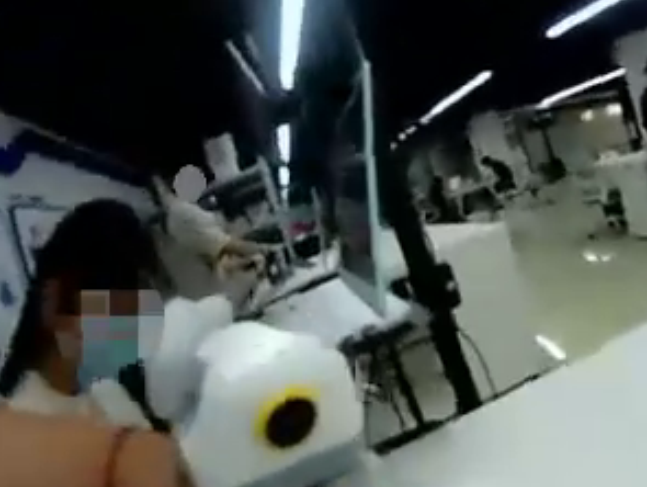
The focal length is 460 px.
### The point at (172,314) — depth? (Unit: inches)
7 inches

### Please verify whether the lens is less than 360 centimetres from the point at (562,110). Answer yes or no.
no

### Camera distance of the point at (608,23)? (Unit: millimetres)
4409 millimetres

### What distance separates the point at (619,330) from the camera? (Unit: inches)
78 inches

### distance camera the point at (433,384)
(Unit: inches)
80 inches

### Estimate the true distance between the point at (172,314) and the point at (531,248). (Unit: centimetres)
486 centimetres

